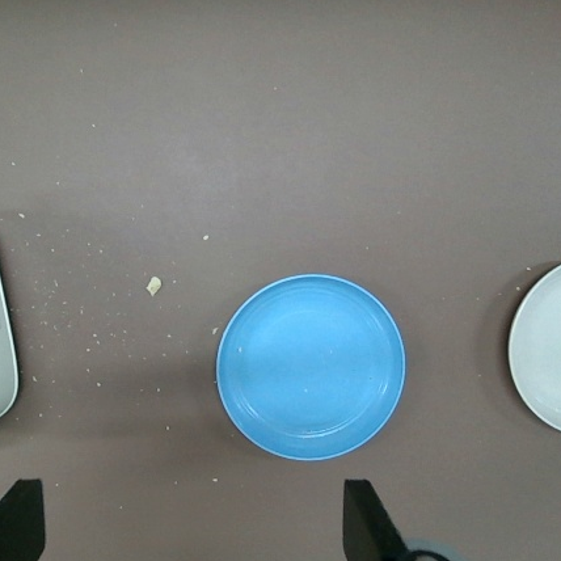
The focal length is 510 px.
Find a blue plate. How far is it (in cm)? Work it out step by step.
Pixel: (311, 361)
Edge pixels: (218, 367), (404, 367)
Size in the image = 404 - 218 = 186 px
Actual size: about 19.6 cm
Distance = focal length * actual size / size in the image = 510 * 19.6 / 186 = 53.7 cm
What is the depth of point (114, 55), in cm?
52.3
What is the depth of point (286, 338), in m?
0.55
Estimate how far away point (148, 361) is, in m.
0.55
